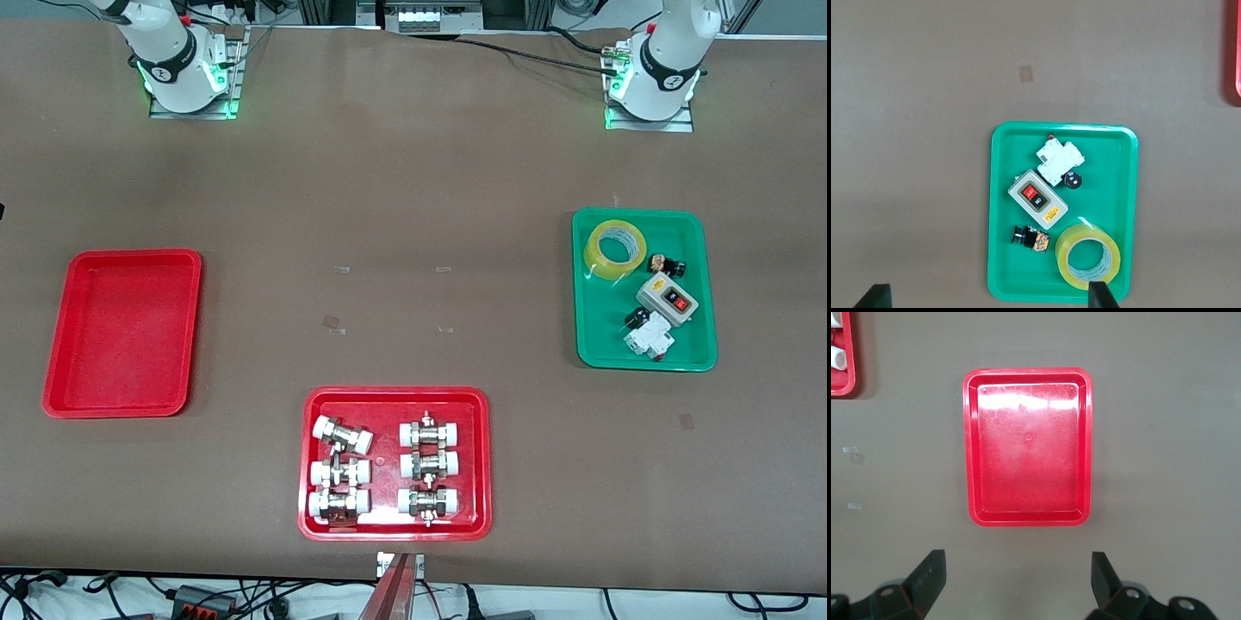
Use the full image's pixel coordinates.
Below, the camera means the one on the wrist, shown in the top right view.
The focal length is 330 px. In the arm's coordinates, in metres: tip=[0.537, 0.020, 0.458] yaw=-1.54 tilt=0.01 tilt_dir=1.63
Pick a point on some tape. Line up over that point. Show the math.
Tape: pixel (1065, 256)
Going straight down, the gripper lands at: (1010, 175)
Offset right in the picture ≈ 0.094 m
Offset up in the picture ≈ -0.141 m
Picture right, in the arm's axes = (cos(yaw), sin(yaw)) = (cos(-1.54), sin(-1.54)) = (0.031, -1.000)
Picture up, in the arm's axes = (-sin(yaw), cos(yaw)) = (1.000, 0.031)
Move = offset right * picture right + offset up * picture up = 0.094 * (0.031, -1.000) + (-0.141) * (1.000, 0.031) = (-0.138, -0.098) m
Goal = tip + move = (0.537, 0.020) + (-0.138, -0.098) = (0.399, -0.078) m
Length of the move = sqrt((-0.138)^2 + (-0.098)^2) = 0.169 m
Lined up before moving (within 0.02 m)? 0.169 >= 0.02, so no
